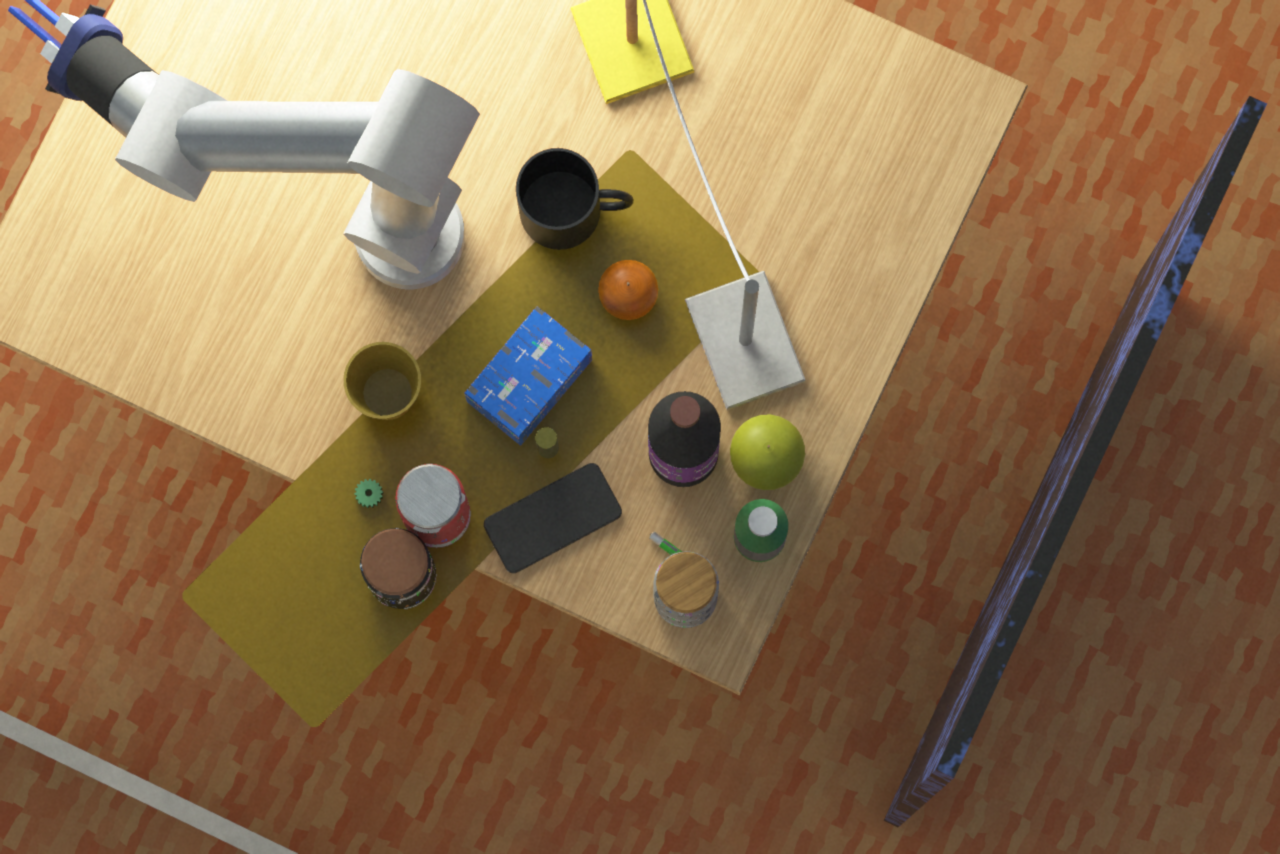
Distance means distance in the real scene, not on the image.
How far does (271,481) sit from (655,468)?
0.86m

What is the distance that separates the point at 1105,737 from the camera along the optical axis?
5097 mm

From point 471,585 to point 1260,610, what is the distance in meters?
0.98

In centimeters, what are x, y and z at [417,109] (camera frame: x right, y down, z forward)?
(-20.9, -29.9, 388.6)

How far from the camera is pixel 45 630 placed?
16.808ft

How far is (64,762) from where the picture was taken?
4.03 metres

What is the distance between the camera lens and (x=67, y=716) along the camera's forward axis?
510.7 cm

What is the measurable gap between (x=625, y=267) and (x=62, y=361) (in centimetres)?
62.1

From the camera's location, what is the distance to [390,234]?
4322 millimetres

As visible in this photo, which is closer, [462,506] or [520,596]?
[462,506]

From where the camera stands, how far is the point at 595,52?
4519 millimetres

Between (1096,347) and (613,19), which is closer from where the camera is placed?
(613,19)

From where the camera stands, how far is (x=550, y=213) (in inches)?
177.28

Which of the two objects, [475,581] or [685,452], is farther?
[475,581]

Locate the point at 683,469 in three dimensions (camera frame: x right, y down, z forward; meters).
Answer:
(0.046, 0.044, 4.323)

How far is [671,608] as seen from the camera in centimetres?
430.0

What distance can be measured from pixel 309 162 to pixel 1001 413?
142.9 centimetres
